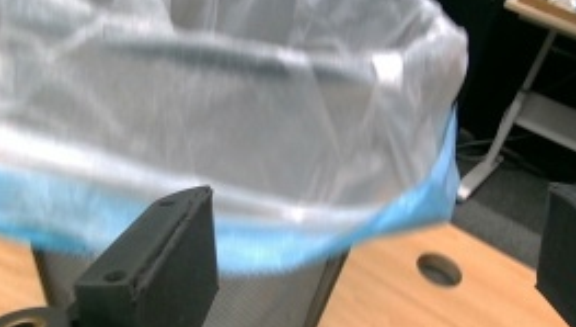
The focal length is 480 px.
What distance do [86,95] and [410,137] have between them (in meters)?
0.110

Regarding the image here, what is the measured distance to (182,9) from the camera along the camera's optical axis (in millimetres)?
337

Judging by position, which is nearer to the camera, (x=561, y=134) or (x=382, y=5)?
(x=382, y=5)

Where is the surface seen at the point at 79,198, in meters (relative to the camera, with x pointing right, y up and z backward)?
(-0.059, -0.010, -0.143)

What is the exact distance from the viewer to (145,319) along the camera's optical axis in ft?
0.226

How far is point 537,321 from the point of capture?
0.440m

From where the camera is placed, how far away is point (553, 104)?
180.0 cm

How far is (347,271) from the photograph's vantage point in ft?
1.496

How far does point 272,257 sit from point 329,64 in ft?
0.217

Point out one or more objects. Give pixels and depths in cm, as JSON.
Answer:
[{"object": "bin", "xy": [250, 325], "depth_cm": 27.2}]

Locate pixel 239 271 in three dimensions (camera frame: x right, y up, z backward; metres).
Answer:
(-0.015, -0.035, -0.154)

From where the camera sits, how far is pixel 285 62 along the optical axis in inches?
6.04

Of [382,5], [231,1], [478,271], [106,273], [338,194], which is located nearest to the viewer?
[106,273]

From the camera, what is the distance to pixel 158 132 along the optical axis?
151 millimetres

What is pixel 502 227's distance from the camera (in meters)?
1.644

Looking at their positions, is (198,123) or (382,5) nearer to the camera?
(198,123)

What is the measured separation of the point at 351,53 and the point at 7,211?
0.769 ft

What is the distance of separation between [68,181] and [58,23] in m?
0.046
